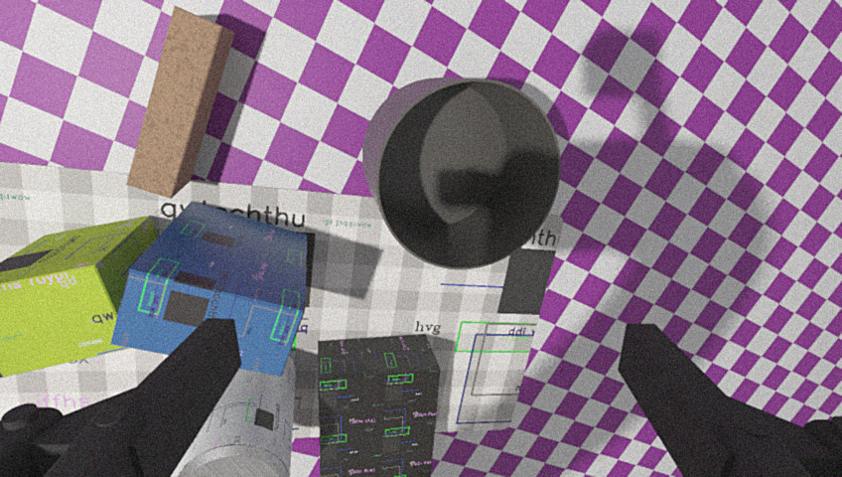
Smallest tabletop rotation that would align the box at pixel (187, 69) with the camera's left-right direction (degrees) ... 66 degrees
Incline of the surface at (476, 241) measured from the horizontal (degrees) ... 90 degrees
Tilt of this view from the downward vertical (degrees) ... 24 degrees
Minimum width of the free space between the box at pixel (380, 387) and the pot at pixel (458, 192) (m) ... 0.10 m
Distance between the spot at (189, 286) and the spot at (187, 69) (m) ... 0.13 m
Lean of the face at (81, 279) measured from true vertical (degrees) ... 90 degrees
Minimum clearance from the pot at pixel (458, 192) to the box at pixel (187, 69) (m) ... 0.10 m
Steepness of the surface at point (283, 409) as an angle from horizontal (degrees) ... 90 degrees
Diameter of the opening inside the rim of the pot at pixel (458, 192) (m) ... 0.11 m
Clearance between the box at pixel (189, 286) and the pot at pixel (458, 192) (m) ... 0.06 m
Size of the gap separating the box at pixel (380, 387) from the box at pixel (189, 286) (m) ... 0.06 m
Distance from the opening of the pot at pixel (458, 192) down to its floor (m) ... 0.08 m
